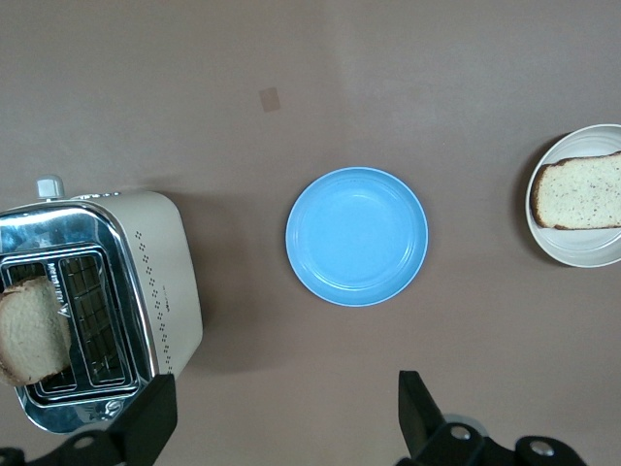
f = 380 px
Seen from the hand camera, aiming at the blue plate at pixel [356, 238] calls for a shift up.
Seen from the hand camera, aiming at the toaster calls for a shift up.
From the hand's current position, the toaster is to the left.
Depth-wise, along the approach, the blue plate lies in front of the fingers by 0.383 m.
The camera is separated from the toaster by 0.367 m.
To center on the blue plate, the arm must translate right.
